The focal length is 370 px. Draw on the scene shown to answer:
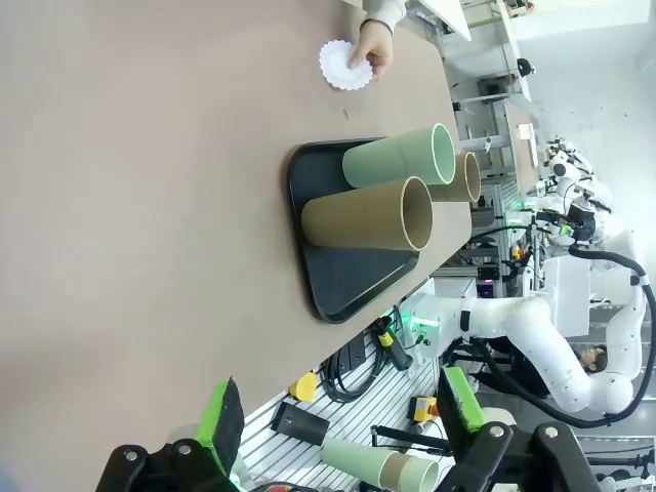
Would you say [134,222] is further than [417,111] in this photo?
No

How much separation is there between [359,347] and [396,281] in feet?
0.77

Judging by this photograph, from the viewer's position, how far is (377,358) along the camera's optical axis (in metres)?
0.91

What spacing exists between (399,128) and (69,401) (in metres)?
0.72

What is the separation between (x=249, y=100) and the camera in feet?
1.43

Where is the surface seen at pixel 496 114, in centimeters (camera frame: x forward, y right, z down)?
(473.3, 246.8, -193.0)

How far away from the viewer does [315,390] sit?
692 millimetres

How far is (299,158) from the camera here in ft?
1.64

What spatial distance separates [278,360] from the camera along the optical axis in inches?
18.16

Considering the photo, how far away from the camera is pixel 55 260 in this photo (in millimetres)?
262

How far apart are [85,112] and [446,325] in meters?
0.96

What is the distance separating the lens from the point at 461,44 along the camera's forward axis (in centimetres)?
333.5

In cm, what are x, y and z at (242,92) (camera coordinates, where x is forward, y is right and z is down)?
(42.5, -10.2, -19.2)

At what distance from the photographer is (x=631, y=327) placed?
0.69 metres

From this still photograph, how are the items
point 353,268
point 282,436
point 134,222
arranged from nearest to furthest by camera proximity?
point 134,222 < point 353,268 < point 282,436

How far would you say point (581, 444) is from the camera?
2.48 m

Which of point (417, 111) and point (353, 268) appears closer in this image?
point (353, 268)

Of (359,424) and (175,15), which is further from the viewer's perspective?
(359,424)

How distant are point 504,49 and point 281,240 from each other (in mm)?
3668

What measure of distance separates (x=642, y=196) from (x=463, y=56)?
3.03 m

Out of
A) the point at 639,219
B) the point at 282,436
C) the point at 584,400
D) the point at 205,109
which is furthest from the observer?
the point at 639,219

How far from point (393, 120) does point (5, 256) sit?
68.7cm

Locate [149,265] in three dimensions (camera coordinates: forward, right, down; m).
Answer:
(0.335, -0.171, 0.017)
